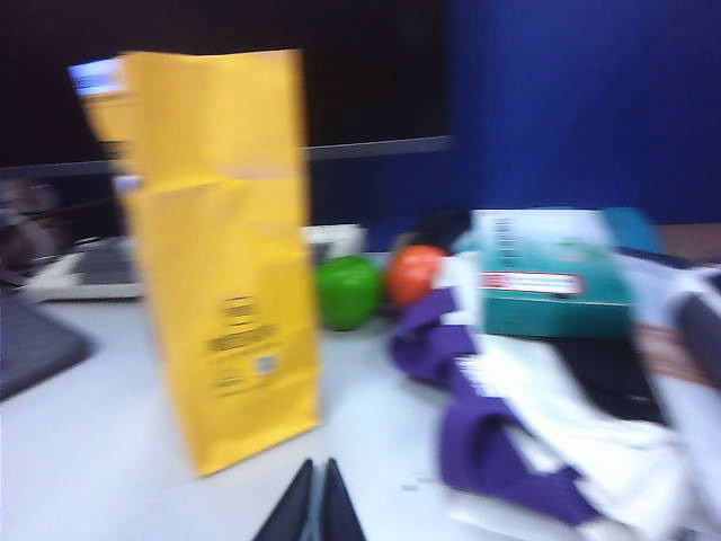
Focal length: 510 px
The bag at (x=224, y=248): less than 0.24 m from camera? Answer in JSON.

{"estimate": false}

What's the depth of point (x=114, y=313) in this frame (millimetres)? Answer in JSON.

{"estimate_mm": 657}

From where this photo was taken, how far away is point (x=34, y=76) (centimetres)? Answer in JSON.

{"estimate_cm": 61.2}

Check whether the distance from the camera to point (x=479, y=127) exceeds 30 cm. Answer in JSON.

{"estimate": true}

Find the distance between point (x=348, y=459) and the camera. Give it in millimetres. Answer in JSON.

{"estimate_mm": 377}

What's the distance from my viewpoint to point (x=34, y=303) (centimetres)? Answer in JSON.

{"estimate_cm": 70.5}

